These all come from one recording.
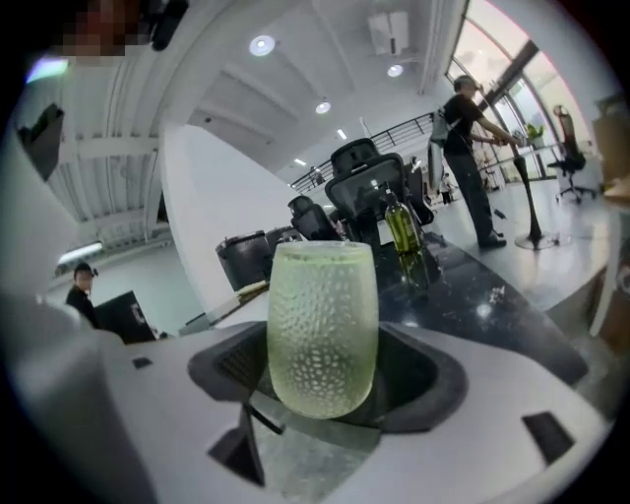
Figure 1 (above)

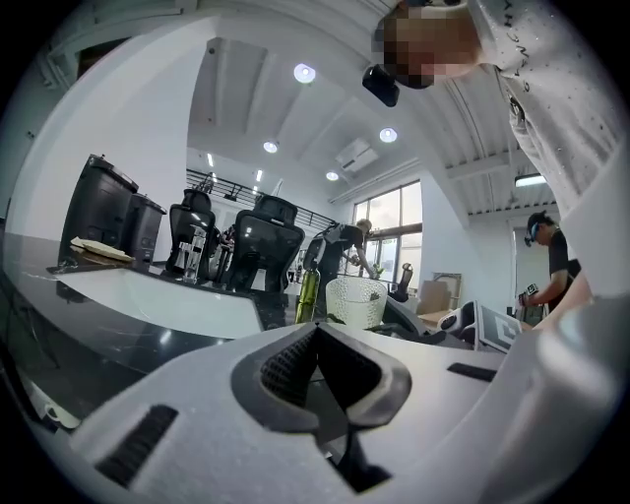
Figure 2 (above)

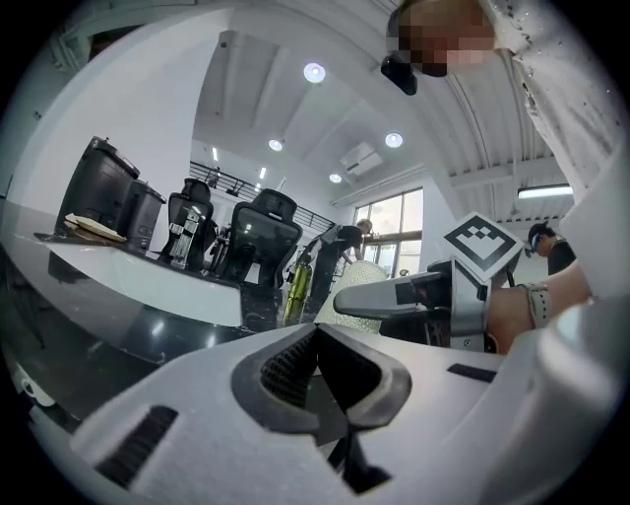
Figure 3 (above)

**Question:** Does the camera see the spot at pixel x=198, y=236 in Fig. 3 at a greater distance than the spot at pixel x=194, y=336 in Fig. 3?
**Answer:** Yes

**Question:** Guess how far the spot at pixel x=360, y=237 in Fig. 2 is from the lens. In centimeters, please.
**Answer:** Roughly 141 centimeters

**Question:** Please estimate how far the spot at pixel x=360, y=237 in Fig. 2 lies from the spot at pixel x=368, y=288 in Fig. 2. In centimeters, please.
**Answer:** Roughly 129 centimeters

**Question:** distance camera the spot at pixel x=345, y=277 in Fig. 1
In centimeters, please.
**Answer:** Roughly 7 centimeters

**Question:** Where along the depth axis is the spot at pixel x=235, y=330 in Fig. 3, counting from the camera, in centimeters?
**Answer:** Roughly 20 centimeters

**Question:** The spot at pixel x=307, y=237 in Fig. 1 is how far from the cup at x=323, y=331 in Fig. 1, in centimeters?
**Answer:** Roughly 156 centimeters

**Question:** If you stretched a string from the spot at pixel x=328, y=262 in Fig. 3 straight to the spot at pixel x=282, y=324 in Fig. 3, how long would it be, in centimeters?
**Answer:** Roughly 118 centimeters

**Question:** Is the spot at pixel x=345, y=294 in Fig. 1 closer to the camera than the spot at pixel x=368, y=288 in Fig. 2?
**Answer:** Yes

